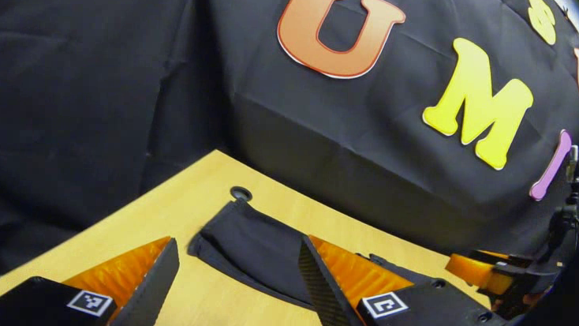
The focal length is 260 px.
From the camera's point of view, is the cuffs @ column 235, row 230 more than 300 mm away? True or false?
True

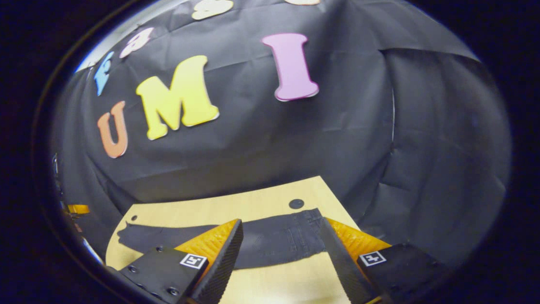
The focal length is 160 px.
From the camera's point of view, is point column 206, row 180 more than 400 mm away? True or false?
True

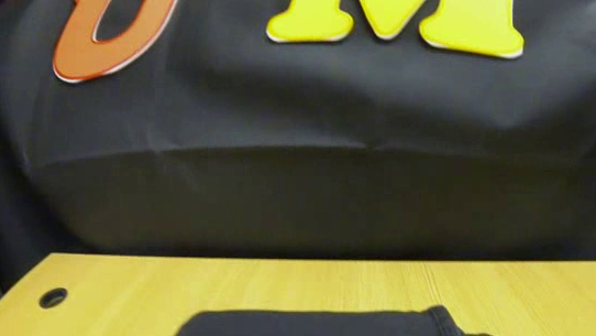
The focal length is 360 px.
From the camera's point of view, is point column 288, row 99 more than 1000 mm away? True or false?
False

